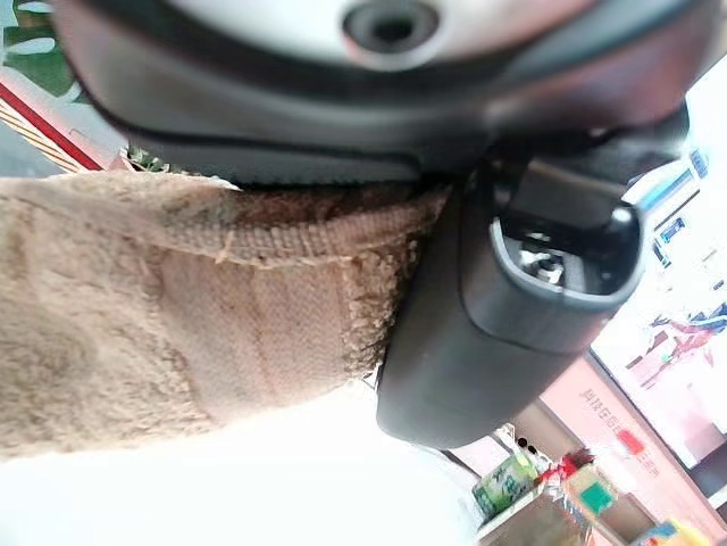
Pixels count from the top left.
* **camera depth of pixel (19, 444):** 10.0 cm
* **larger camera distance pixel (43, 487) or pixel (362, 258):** pixel (43, 487)
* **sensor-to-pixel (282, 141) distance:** 5.5 cm
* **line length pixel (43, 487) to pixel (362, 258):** 20.4 cm
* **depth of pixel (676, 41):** 4.1 cm
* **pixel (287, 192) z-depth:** 7.2 cm
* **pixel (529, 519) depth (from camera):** 40.2 cm
